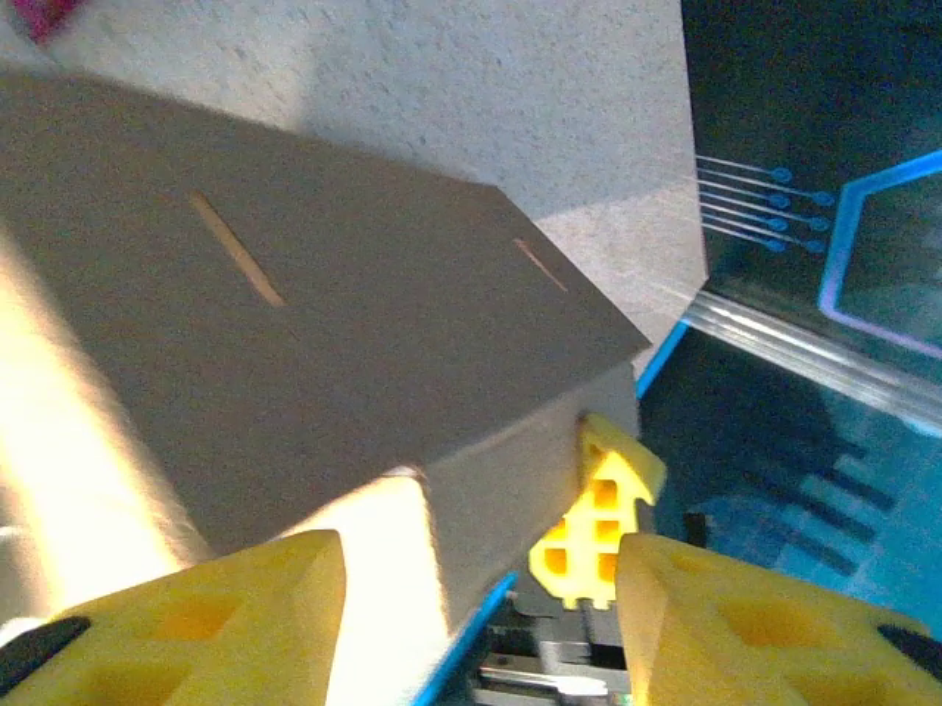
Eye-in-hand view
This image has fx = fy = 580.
Determine if the grey-brown box located at (326, 325) is positioned left of the end effector. (Y/N)

Y

Is the grey-brown box located at (326, 325) beyond where the jaws end up after a 0.03 metres advance along their pointing direction? (Y/N)

Y

